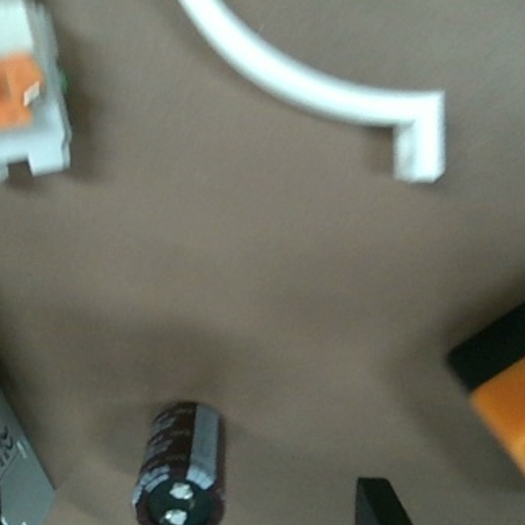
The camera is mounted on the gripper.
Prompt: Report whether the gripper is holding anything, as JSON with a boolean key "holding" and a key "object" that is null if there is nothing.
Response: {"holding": false, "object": null}

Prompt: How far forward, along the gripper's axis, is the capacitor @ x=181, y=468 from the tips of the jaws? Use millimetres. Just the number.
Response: 32

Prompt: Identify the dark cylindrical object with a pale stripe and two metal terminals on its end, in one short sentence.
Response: It is an electrolytic capacitor.

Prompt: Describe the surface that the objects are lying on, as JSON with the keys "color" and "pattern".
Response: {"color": "brownish grey", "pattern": "plain"}

